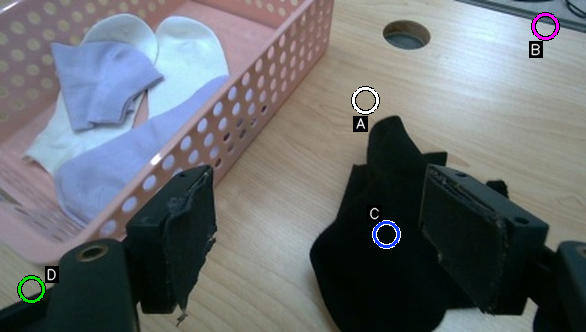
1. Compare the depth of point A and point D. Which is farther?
point A
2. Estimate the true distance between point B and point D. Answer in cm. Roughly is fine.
52
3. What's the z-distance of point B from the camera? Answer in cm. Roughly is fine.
32
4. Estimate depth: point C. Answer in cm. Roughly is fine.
18
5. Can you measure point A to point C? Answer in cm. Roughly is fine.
14
